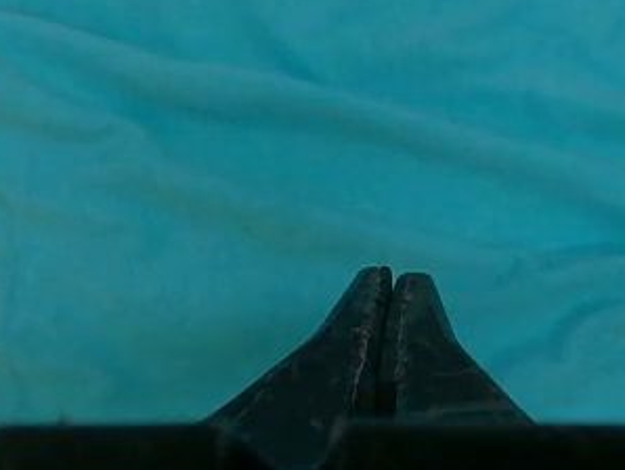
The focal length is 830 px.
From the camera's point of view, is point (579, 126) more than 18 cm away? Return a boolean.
true
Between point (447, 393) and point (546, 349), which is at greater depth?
point (546, 349)
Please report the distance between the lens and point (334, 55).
roughly 25.5 cm
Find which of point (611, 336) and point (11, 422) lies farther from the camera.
point (11, 422)
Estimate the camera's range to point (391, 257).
roughly 24.7 cm
